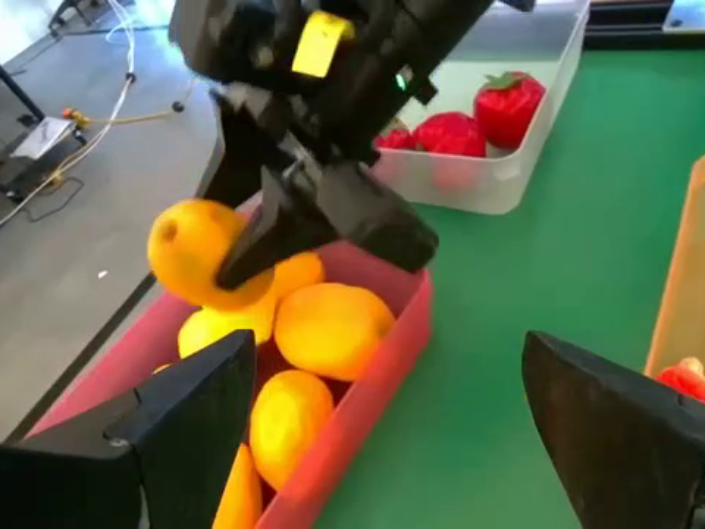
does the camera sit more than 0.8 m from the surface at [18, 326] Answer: Yes.
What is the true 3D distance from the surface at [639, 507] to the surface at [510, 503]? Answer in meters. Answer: 0.23 m.
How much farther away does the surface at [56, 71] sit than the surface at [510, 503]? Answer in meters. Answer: 3.71 m.
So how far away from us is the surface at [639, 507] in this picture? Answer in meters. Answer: 0.07 m.
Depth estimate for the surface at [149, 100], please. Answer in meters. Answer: 3.06 m.
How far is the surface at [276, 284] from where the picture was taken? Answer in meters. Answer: 0.35 m.
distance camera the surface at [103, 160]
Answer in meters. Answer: 2.79 m.
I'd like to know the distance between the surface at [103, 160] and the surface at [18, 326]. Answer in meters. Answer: 1.16 m.
